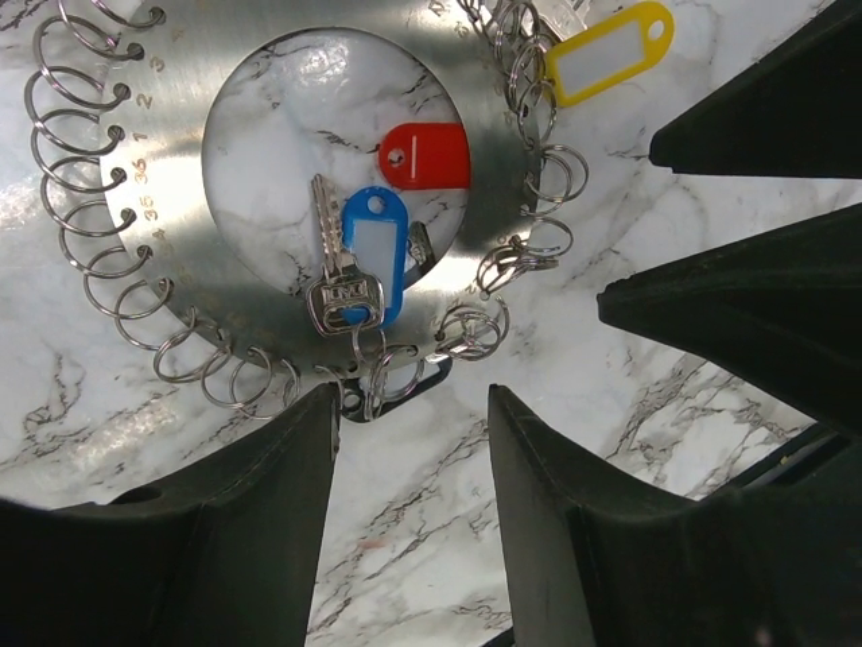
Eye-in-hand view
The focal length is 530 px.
Coming at the yellow tag at <629, 43> from the side opposite the red tag at <423, 155>: is that the left or right in the camera image?
Right.
After applying np.flipud to the image, which would appear higher, the yellow tag at <629, 43> or the silver key at <345, 289>?
The silver key.
Of the right or left border of the picture, which does the yellow tag at <629, 43> sit nearer to?
Right.
